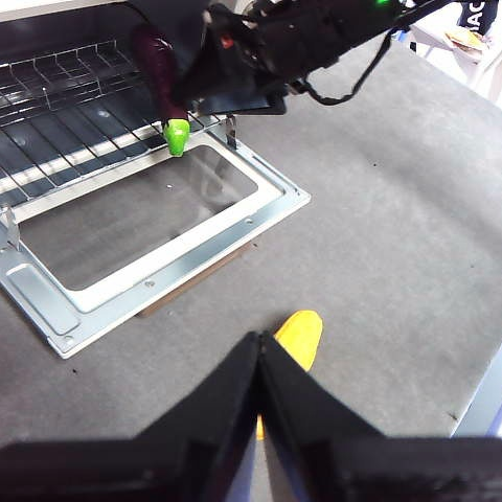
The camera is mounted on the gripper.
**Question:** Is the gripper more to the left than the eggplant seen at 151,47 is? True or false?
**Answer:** False

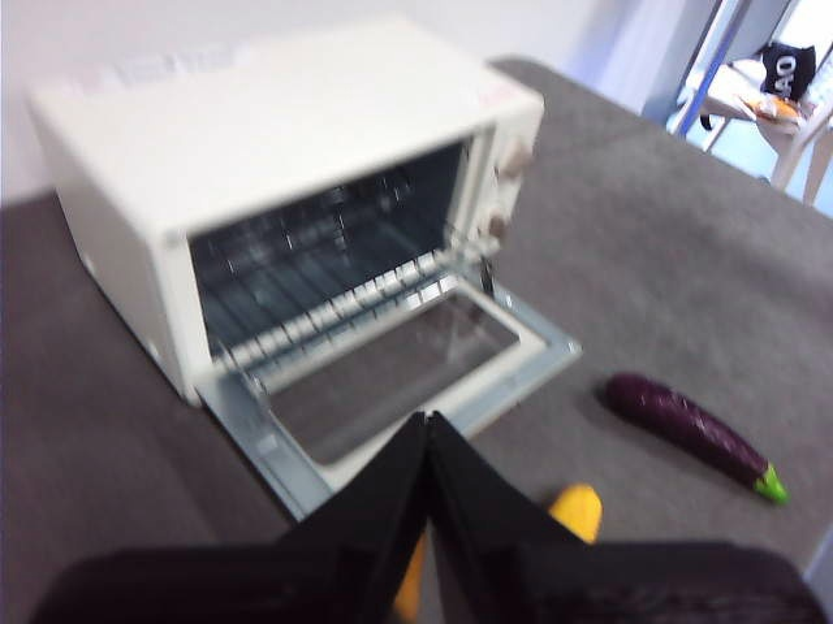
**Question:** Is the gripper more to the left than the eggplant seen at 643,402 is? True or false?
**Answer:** True

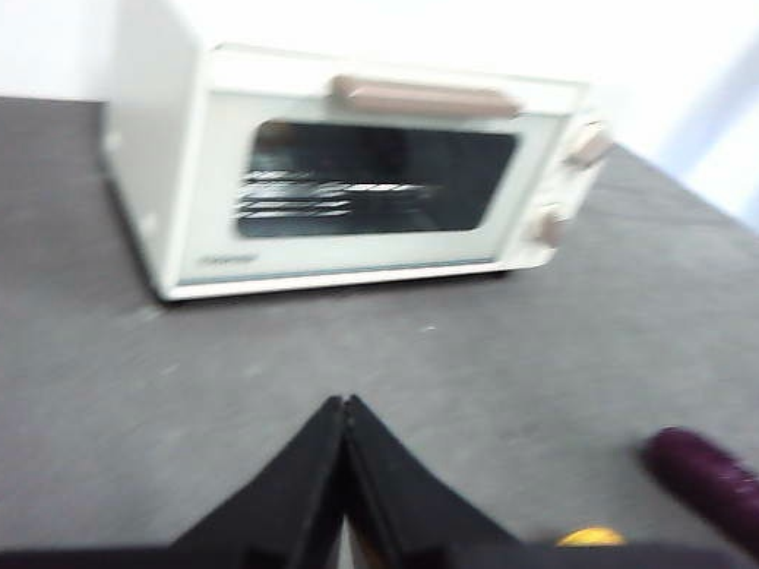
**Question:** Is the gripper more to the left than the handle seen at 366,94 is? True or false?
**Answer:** True

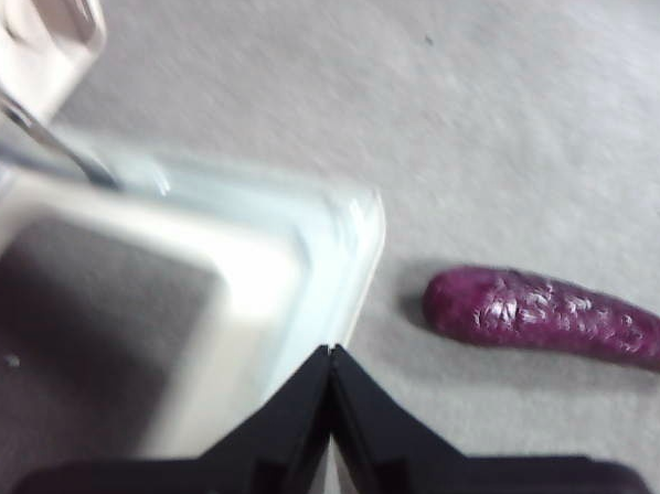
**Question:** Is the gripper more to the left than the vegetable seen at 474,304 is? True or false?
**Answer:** True

